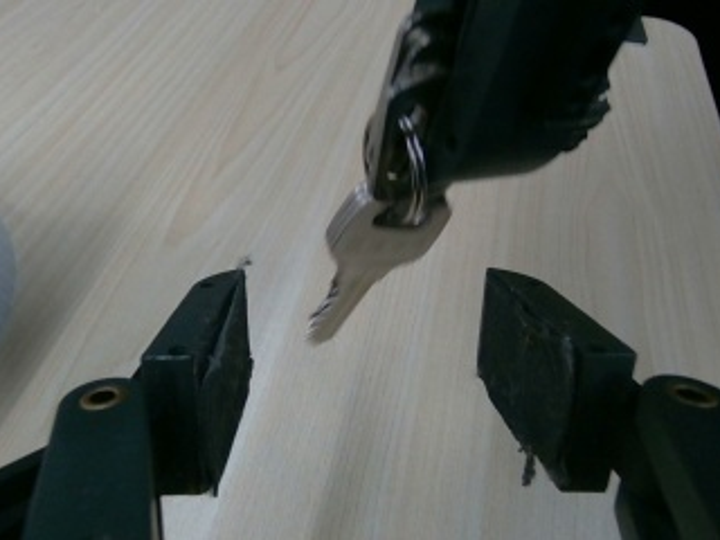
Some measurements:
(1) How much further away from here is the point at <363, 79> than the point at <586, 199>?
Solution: 5.6 cm
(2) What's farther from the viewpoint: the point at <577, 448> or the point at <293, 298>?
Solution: the point at <293, 298>
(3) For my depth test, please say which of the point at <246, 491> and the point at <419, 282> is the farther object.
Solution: the point at <419, 282>
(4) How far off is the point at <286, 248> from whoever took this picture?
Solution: 22.4 cm
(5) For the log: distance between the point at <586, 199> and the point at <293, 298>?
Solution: 16.0 cm
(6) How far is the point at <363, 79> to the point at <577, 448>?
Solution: 28.5 cm
